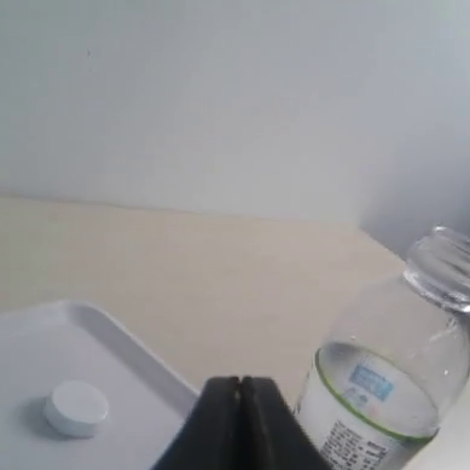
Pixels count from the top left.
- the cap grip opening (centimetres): 3.8
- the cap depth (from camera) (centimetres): 38.3
